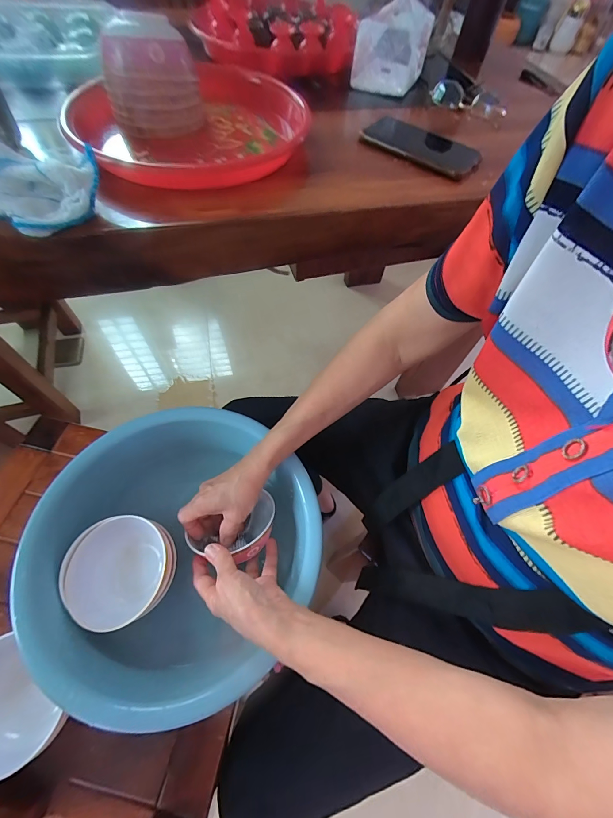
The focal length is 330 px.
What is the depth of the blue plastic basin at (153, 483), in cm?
39.6
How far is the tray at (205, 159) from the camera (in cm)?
40.1
